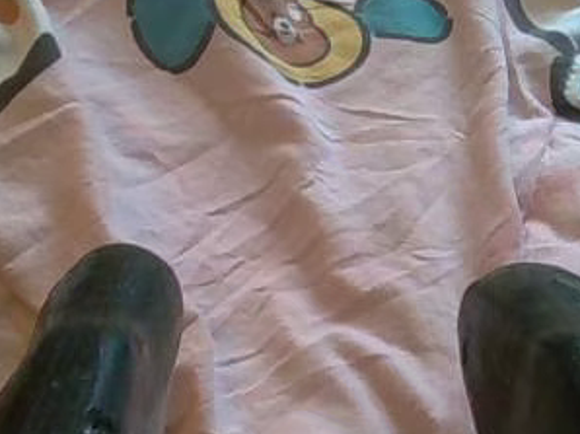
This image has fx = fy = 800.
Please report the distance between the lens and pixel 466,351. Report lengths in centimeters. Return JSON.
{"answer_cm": 10.8}
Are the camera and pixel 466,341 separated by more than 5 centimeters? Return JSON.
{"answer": true}
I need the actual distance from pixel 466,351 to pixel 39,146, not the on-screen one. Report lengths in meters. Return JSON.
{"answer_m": 0.202}
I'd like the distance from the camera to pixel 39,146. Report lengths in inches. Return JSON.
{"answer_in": 10.7}
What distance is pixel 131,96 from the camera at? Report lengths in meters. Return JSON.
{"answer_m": 0.329}
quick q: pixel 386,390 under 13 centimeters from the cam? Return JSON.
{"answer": false}
